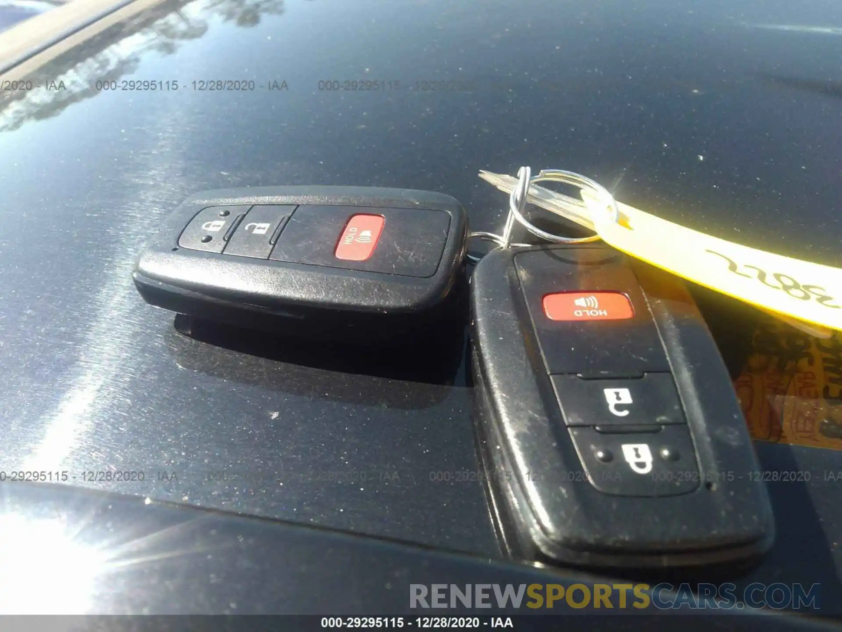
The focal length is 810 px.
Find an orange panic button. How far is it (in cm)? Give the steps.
Position in the image: (588, 306)
Edge pixels: (544, 305), (631, 306)
Size in pixels = √((631 - 544)² + (306 - 305)²) = 87 px
Real size ≈ 1.6 cm
Depth = focal length · real size / size in pixels = 810 · 1.6 / 87 = 14.9 cm
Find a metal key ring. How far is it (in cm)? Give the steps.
Position in the image: (520, 206)
Edge pixels: (470, 234), (603, 187)
Size in pixels = √((603 - 470)² + (234 - 187)²) = 141 px
Real size ≈ 3.0 cm
Depth = focal length · real size / size in pixels = 810 · 3.0 / 141 = 17.2 cm
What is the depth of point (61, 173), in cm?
20.7
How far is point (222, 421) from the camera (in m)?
0.15
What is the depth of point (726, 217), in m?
0.18
